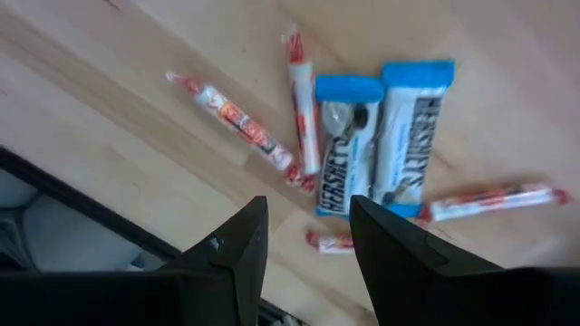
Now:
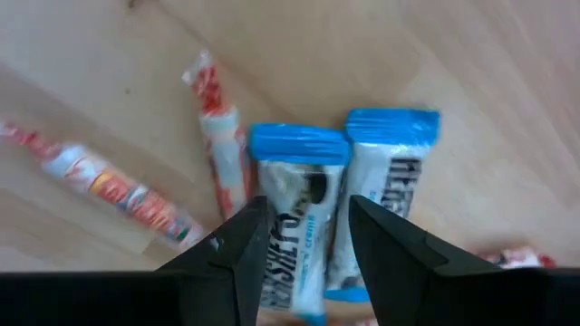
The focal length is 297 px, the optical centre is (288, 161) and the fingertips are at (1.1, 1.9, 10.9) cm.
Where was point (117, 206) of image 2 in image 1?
[233, 125]
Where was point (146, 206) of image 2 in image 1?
[250, 126]
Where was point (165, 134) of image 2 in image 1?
[264, 78]
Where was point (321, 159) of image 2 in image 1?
[364, 99]
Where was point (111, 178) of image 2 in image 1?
[230, 107]
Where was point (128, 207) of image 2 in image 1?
[240, 126]
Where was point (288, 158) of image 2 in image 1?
[340, 99]
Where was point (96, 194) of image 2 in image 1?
[223, 116]
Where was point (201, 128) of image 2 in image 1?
[289, 72]
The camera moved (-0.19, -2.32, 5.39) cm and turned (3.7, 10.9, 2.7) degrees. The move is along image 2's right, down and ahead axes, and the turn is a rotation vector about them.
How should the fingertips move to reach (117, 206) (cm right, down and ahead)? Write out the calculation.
Same point in image 1: (233, 125)
Lens distortion: small
Corrected for the turn = (233, 125) rotated by (-3.7, -10.9, -2.7) degrees = (171, 147)
Shift in y = 147 − 206 = -59 px
Pixels from centre = 147 − 161 = -14 px
Depth = (focal length × move down − pixels from centre × move ahead) ÷ shift = (297 × (-2.32) − (-14) × 5.39) ÷ (-59) = (-689.04 − (-75.46)) ÷ (-59) = -613.58 ÷ (-59) = 10.4 cm
Right of the camera = (x − centre x) × depth ÷ focal length = (117 − 288) × 10.4 ÷ 297 = -6.0 cm
Down from the camera = (y − centre y) × depth ÷ focal length = (206 − 161) × 10.4 ÷ 297 = 1.6 cm
From the fingertips = (right, down, depth) − fingertips = (-6.0, 1.6, 10.4) − (1.1, 1.9, 10.9) = (-7.1, -0.3, -0.5) cm
Is that point where the fingertips would close? no
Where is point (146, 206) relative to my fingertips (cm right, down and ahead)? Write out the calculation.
Same point in image 1: (250, 126)
Lens distortion: small
Corrected for the turn = (250, 126) rotated by (-3.7, -10.9, -2.7) degrees = (190, 148)
Shift in y = 148 − 206 = -58 px
Pixels from centre = 148 − 161 = -13 px
Depth = (focal length × move down − pixels from centre × move ahead) ÷ shift = (297 × (-2.32) − (-13) × 5.39) ÷ (-58) = (-689.04 − (-70.07)) ÷ (-58) = -618.97 ÷ (-58) = 10.7 cm
Right of the camera = (x − centre x) × depth ÷ focal length = (146 − 288) × 10.7 ÷ 297 = -5.1 cm
Down from the camera = (y − centre y) × depth ÷ focal length = (206 − 161) × 10.7 ÷ 297 = 1.6 cm
From the fingertips = (right, down, depth) − fingertips = (-5.1, 1.6, 10.7) − (1.1, 1.9, 10.9) = (-6.2, -0.3, -0.2) cm
Is that point where the fingertips would close? no
